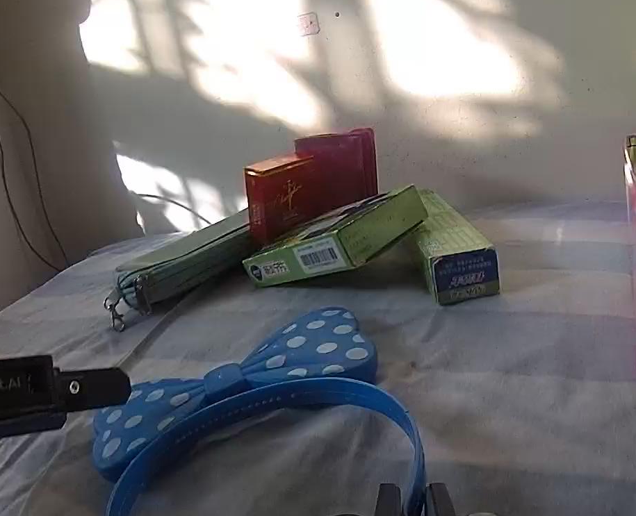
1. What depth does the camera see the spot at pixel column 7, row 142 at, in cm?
Around 71.1 cm
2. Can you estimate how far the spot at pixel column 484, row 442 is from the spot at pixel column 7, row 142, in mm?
Around 833 mm
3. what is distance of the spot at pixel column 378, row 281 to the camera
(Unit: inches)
Around 12.4 in
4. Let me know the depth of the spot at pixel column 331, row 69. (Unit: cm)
Around 49.1 cm
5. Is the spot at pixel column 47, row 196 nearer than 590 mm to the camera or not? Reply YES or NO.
NO
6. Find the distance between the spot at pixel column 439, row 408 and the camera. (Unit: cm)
Around 18.6 cm
